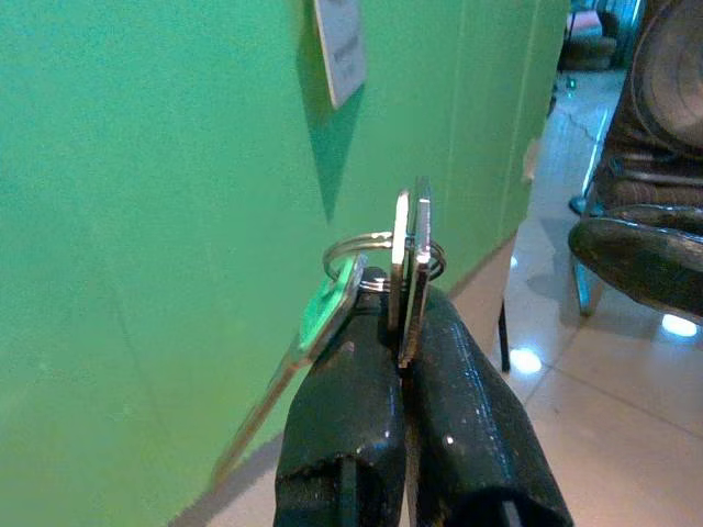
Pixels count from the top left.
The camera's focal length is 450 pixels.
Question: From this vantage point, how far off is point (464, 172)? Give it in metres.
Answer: 0.378m

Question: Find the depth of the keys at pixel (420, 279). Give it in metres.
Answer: 0.068m

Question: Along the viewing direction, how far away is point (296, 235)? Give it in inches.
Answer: 9.7in

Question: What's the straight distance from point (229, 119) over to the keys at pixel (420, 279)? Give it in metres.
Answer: 0.154m

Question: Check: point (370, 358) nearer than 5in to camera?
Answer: yes

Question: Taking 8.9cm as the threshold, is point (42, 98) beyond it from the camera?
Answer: yes

